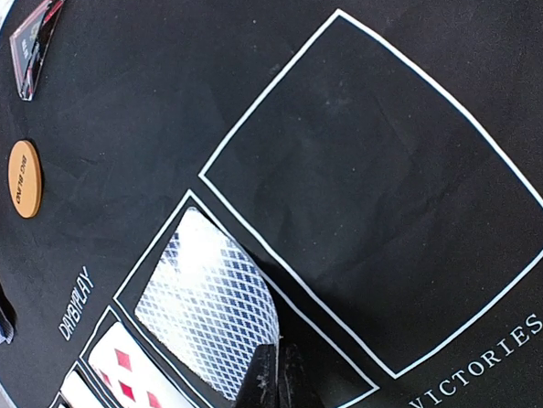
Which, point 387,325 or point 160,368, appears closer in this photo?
point 387,325

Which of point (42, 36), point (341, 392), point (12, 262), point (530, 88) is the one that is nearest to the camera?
point (530, 88)

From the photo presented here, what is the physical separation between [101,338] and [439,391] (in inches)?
6.18

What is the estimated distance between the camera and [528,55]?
6.1 cm

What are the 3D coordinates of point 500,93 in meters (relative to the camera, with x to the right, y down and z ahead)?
(0.064, -0.030, 0.067)

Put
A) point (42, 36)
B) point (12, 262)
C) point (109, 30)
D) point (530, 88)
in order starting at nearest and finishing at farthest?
1. point (530, 88)
2. point (109, 30)
3. point (42, 36)
4. point (12, 262)

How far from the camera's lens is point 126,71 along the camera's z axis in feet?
0.370

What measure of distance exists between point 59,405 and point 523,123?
33.8 cm

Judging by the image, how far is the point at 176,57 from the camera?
4.05 inches

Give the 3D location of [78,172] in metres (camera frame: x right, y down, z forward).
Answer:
(-0.094, -0.015, 0.131)

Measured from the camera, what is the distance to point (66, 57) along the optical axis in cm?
13.0

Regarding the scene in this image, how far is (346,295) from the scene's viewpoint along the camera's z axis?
0.090 meters

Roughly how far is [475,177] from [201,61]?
0.095m

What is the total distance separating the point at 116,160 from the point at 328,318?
102 mm

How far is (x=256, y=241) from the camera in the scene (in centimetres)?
9.9

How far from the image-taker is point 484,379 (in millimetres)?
75

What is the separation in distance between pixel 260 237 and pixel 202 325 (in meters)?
0.043

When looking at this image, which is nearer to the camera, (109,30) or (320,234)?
(320,234)

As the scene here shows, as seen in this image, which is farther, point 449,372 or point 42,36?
point 42,36

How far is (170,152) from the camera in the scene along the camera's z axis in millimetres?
107

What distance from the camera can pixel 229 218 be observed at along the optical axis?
3.99 inches

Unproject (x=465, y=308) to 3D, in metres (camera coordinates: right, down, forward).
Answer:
(0.057, 0.031, 0.077)

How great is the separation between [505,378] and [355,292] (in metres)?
0.064
